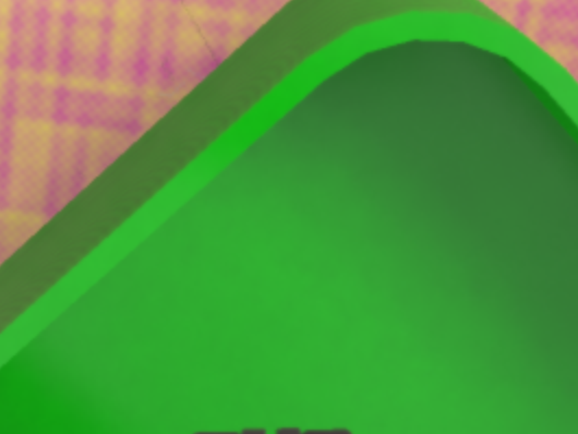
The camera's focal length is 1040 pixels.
Question: How far does the tray at <417, 332> lie from the point of view of this shot in centimeters? No need to be exact. Digits only.
Answer: 20

Question: How far does the camera sit from the spot at pixel <251, 217> in centimeters? No need to be exact. Digits only.
Answer: 19

Question: Tell me if the spot at pixel <546, 332> is nearer to the camera than 40 centimetres. Yes or no?
Answer: yes

Question: Is it more than 8.9 centimetres from the camera to the spot at pixel <350, 219>? Yes or no?
Answer: yes

Question: How distant is the tray at <417, 332> from the spot at pixel <251, 217> in centimeters? No need to be exact. Digits only.
Answer: 4

